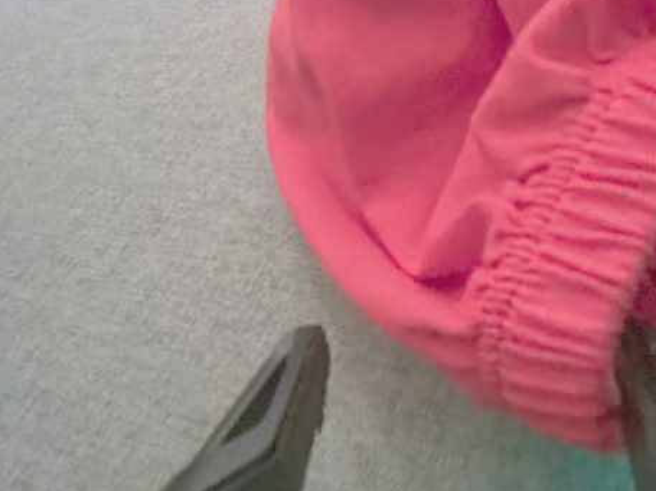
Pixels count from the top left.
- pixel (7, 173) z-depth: 24.2 cm
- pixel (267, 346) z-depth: 15.0 cm
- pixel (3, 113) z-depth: 27.5 cm
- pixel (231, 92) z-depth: 22.1 cm
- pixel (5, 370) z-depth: 18.2 cm
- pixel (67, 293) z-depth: 19.0 cm
